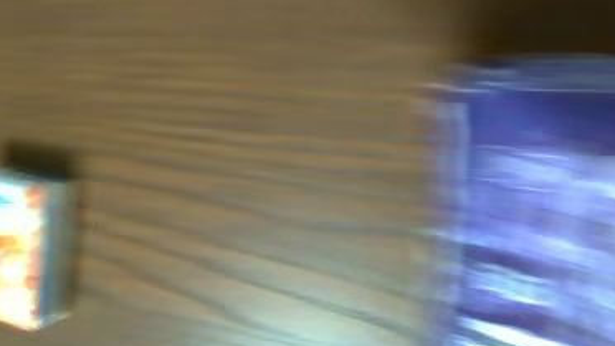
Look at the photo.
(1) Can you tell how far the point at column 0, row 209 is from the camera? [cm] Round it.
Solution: Roughly 24 cm
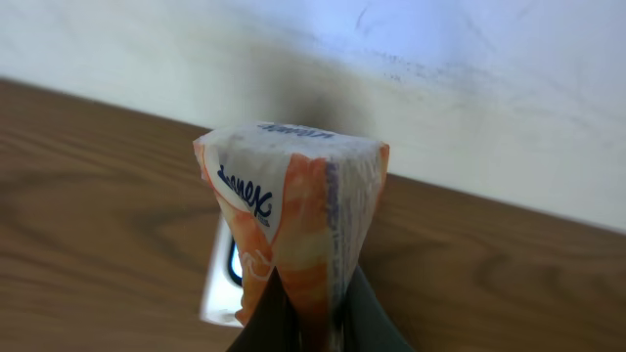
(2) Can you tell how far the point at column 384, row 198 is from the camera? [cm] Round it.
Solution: Roughly 35 cm
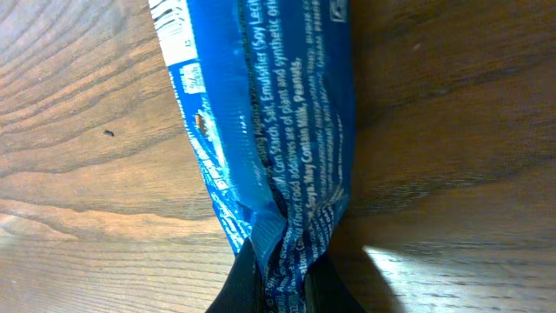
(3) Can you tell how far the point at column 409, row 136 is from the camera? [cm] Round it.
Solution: Roughly 8 cm
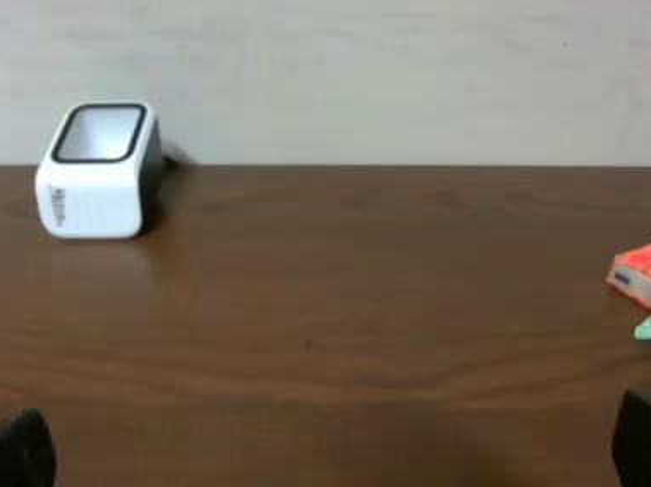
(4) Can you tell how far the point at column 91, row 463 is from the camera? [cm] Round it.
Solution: Roughly 29 cm
